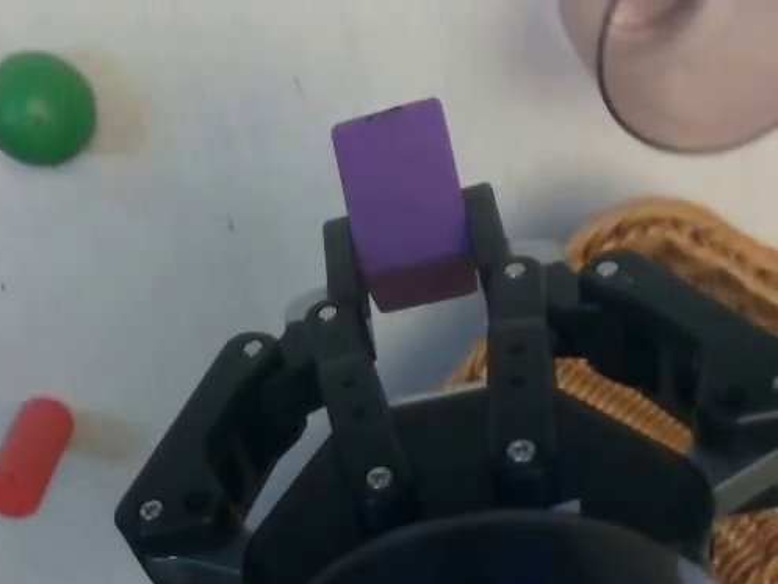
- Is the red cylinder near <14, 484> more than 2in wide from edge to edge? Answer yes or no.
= no
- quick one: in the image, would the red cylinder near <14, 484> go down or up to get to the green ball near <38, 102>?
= up
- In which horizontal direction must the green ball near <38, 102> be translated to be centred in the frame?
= right
